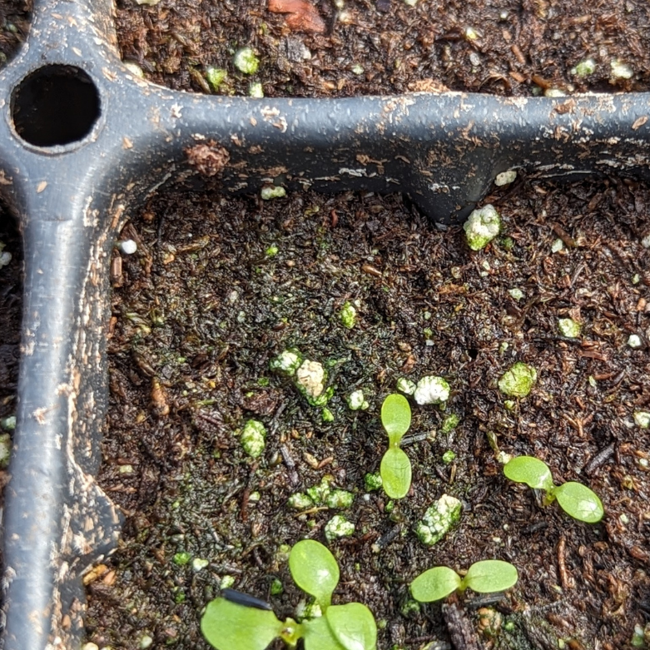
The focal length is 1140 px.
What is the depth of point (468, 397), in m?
0.081
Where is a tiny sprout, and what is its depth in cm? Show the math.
Position in the image: (315, 631)
Endpoints: (201, 615), (374, 622)
Apparent size = √((374 - 201)² + (622 - 615)²) = 173 px
Actual size ≈ 1.1 cm
Depth = focal length · actual size / apparent size = 1140 · 1.1 / 173 = 7.2 cm
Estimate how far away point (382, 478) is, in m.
0.078
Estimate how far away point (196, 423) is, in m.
0.080
